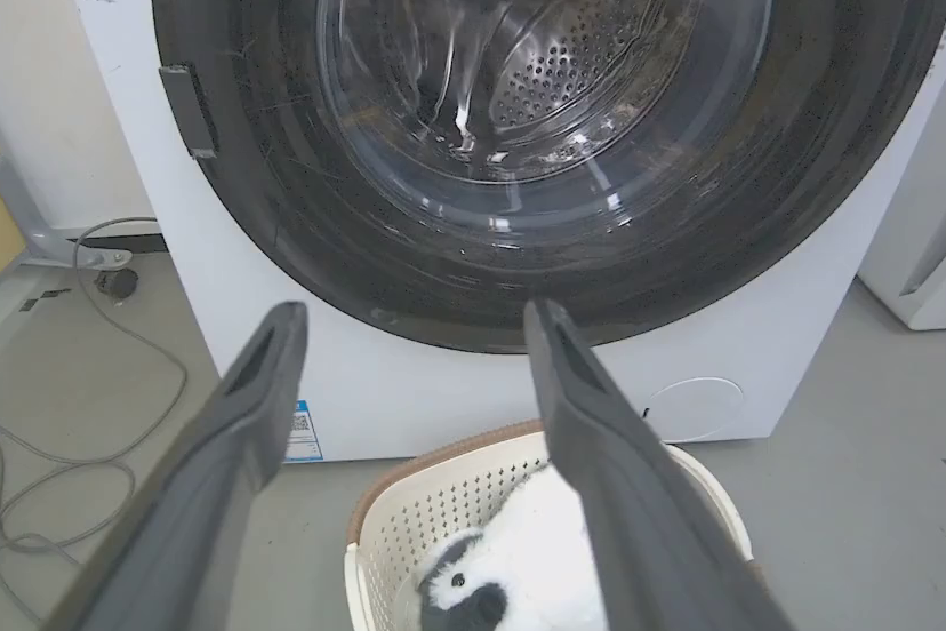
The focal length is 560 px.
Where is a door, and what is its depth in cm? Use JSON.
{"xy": [274, 208], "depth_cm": 42.0}
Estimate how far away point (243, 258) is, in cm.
48.1
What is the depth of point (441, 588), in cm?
49.2
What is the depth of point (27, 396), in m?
0.849
